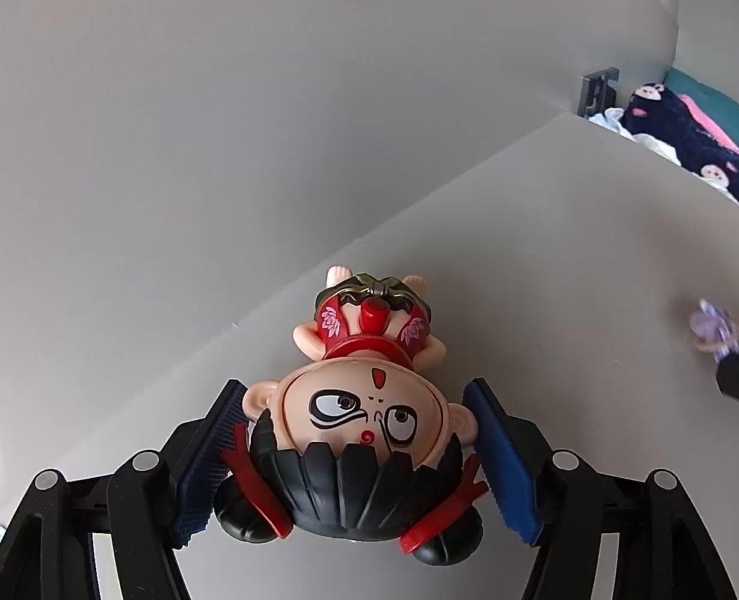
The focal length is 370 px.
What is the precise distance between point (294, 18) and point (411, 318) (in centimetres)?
12.0

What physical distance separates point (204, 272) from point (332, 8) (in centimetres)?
12.4

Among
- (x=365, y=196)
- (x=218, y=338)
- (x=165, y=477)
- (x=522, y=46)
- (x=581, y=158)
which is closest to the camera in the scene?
(x=165, y=477)

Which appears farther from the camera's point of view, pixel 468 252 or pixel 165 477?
pixel 468 252

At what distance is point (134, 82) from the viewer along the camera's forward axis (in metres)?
0.086

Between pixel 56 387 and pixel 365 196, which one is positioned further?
pixel 365 196

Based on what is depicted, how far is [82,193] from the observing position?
0.301ft

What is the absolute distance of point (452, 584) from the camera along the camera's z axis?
9.5 centimetres

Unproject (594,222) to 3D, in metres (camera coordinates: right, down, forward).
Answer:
(0.146, -0.051, 0.206)

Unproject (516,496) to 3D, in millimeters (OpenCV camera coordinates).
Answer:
(33, 43, 69)

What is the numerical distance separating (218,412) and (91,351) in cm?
8.0

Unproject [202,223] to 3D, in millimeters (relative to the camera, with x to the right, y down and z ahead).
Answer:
(-65, -30, 134)

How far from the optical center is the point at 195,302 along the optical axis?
0.491ft

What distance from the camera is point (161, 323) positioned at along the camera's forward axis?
0.141m

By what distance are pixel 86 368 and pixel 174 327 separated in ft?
0.148

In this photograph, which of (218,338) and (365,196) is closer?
(218,338)

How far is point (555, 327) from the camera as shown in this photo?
15.8 cm

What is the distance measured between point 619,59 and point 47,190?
67.6 cm

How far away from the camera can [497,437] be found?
3.30 inches

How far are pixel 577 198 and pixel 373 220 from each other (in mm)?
146

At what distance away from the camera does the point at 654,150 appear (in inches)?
13.90

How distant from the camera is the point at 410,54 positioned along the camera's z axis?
0.515 ft

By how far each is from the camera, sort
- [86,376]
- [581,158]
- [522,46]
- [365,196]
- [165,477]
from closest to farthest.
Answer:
[165,477], [86,376], [365,196], [522,46], [581,158]
